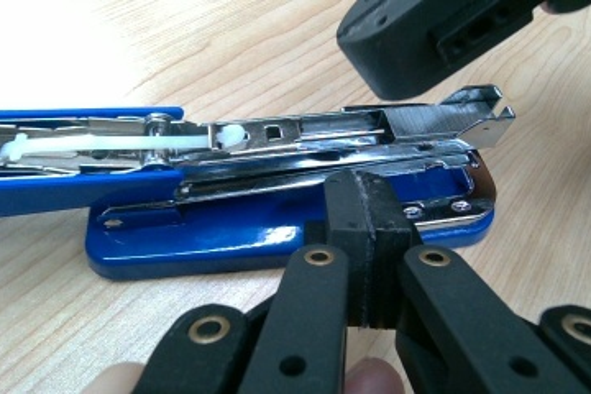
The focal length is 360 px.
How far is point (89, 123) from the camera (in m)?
0.094
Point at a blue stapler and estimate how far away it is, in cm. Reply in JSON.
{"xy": [201, 192], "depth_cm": 10.0}
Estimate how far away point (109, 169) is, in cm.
9.0
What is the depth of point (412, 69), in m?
0.082
